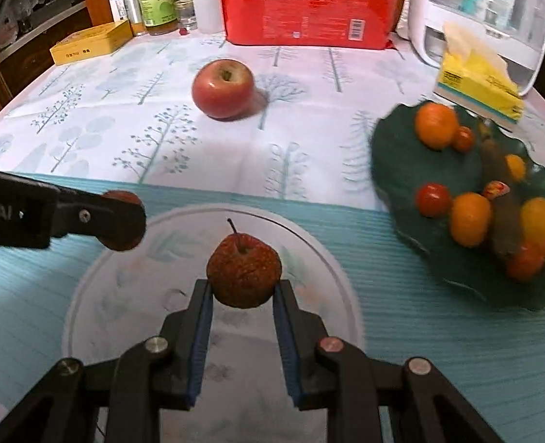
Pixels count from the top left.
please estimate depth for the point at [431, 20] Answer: It's roughly 33.1 cm from the lens.
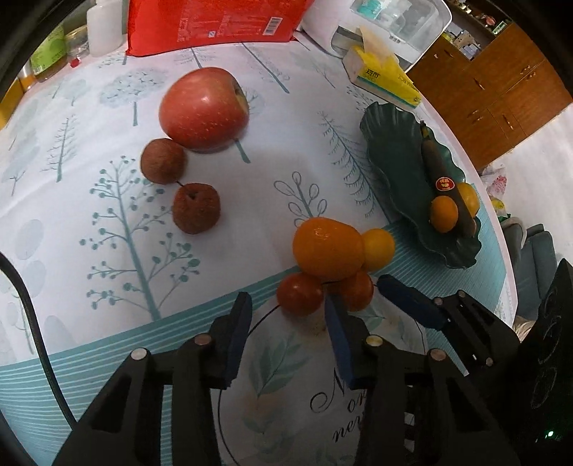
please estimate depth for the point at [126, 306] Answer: It's roughly 10.5 cm from the lens.
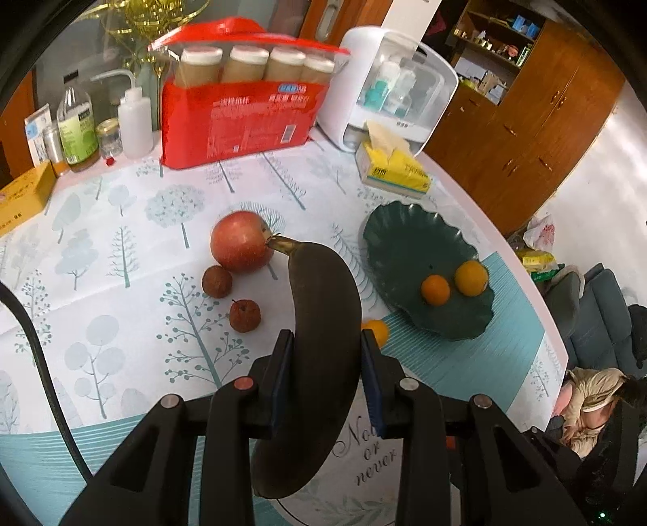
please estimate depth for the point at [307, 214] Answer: It's roughly 34.0 cm from the lens.
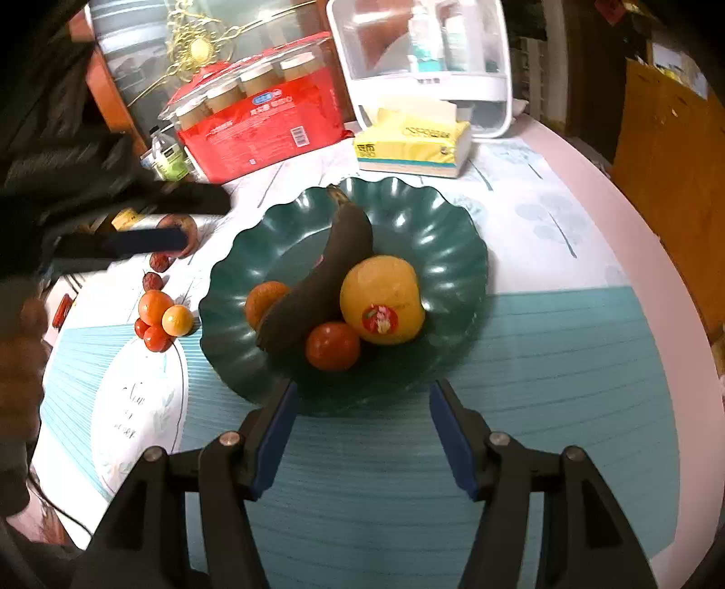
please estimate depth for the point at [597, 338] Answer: It's roughly 14.7 cm from the lens.
